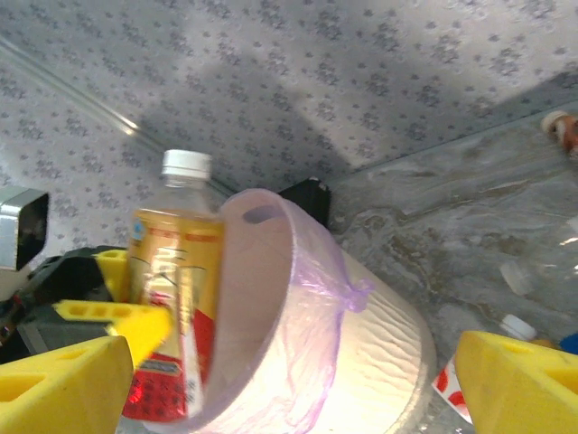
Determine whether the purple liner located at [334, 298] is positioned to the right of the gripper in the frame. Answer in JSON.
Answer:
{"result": true}
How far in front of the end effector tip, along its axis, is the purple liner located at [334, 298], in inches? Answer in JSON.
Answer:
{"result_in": 7.0}
